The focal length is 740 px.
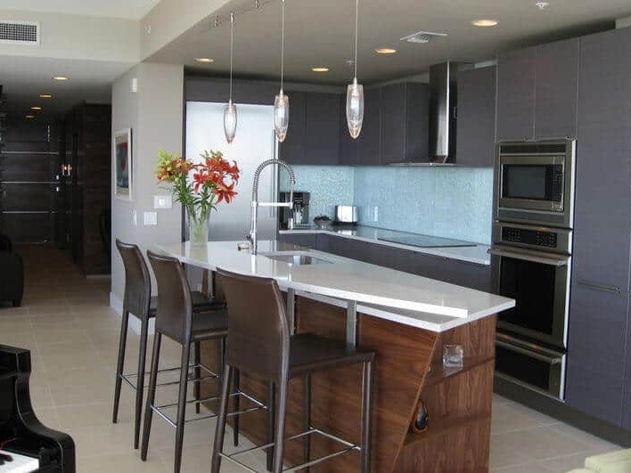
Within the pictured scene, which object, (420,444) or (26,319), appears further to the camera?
(26,319)

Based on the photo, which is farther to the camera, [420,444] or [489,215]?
[489,215]

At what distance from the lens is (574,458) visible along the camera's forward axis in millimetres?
4123

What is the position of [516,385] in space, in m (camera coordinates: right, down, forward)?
(1.36, 1.01, 5.03)

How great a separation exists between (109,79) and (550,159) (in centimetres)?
502

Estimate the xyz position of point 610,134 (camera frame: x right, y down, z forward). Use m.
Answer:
(1.71, -0.59, 4.30)

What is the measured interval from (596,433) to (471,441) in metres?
1.26

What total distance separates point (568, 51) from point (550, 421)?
7.61ft

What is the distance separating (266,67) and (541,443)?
169 inches

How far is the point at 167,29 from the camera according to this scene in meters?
5.75

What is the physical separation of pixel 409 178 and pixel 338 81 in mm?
1401

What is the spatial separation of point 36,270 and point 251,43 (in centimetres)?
678

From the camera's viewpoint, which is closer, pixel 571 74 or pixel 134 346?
pixel 571 74

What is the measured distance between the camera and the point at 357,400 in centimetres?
343

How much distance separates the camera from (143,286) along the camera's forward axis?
430 cm

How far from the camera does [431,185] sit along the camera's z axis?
7153mm

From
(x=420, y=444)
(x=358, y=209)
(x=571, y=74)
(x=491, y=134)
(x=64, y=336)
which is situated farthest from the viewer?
(x=358, y=209)

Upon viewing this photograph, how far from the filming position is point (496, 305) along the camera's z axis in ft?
10.5

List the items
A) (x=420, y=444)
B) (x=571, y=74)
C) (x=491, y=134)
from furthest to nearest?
1. (x=491, y=134)
2. (x=571, y=74)
3. (x=420, y=444)

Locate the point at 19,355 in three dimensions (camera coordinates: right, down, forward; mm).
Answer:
(-917, 370, 2289)

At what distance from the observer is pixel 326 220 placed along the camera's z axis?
812 cm

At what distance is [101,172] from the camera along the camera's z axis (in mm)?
10394

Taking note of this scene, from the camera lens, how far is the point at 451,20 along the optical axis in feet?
15.5
